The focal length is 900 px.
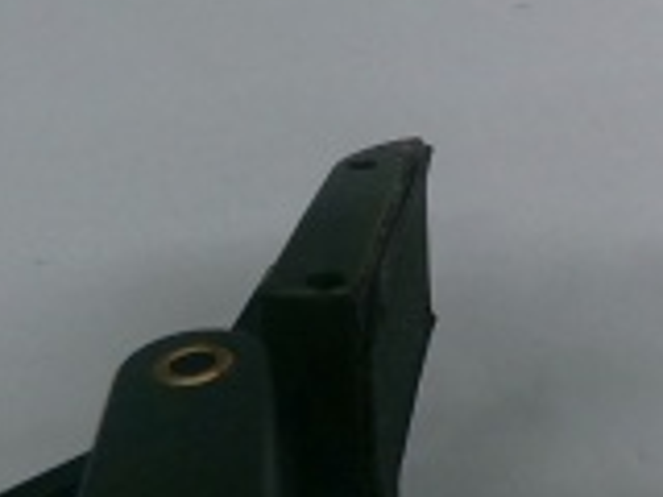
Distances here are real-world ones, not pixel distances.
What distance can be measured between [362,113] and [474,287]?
0.04m

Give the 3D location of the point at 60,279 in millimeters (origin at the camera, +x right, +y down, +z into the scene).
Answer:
(-37, 4, 138)

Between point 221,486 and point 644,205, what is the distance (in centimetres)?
10.2

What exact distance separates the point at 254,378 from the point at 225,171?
0.261 ft

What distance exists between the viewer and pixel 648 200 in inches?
5.61

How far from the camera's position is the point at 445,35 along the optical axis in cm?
16.2

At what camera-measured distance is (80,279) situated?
0.451 feet

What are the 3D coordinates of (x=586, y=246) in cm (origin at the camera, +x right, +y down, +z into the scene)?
(4.0, 0.0, 13.8)

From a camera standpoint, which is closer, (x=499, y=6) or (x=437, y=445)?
(x=437, y=445)

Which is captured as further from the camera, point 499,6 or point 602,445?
point 499,6

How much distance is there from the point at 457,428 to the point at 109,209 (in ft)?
0.20

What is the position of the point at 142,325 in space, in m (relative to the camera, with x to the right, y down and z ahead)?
(-0.025, 0.010, 0.134)

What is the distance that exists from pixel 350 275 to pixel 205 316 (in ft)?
0.20

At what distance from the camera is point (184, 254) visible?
139 mm

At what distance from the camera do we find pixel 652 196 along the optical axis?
143mm

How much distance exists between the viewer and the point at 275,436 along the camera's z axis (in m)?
0.07

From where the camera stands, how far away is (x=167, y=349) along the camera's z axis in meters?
0.08

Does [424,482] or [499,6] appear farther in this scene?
[499,6]

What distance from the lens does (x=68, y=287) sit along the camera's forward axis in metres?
0.14

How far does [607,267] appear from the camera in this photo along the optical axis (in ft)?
0.45

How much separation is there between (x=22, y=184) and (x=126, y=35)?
0.107ft
